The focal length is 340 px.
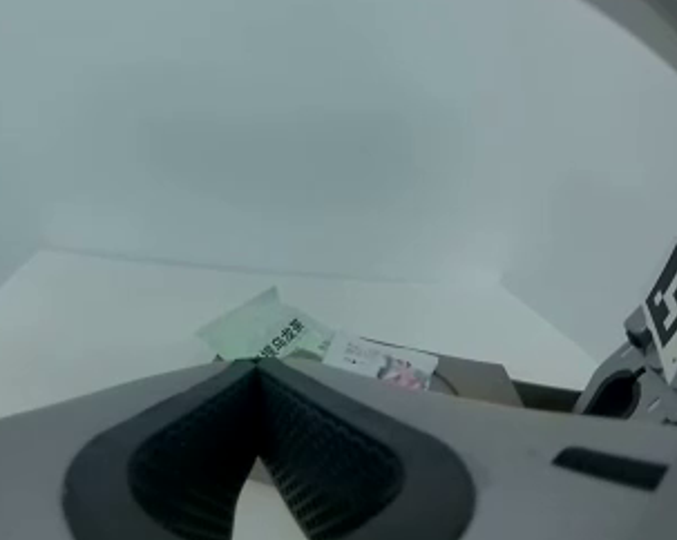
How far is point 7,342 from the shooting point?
9.21 inches

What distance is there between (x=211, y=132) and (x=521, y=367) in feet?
1.667

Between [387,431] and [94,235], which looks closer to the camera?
[387,431]

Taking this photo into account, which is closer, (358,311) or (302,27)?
(302,27)

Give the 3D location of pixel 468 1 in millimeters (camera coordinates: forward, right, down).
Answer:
(399, 212, -374)

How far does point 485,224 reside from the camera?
0.590 meters

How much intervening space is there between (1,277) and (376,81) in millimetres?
656

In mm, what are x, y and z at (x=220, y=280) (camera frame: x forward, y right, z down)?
(454, -162, 18)

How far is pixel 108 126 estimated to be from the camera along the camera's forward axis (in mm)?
334

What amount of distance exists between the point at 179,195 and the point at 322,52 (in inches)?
10.68

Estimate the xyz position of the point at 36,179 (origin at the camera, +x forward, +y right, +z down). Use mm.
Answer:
(332, -408, -108)

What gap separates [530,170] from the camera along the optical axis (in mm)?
571

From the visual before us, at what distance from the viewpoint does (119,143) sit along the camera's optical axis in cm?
35.0

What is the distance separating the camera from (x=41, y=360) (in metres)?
0.239

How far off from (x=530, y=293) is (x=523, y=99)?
40.3 cm

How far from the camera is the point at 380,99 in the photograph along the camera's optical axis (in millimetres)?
429

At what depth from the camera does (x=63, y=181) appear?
0.347m

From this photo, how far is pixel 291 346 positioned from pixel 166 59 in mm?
359

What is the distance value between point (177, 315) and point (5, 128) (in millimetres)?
355

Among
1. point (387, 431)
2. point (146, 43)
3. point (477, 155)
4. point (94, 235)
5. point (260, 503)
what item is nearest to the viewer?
point (387, 431)

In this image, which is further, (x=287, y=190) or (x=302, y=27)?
(x=287, y=190)

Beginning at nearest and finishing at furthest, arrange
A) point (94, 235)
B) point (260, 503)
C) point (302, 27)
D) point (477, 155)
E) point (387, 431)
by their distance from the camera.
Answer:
point (387, 431)
point (260, 503)
point (302, 27)
point (94, 235)
point (477, 155)

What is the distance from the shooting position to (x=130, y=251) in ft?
1.399
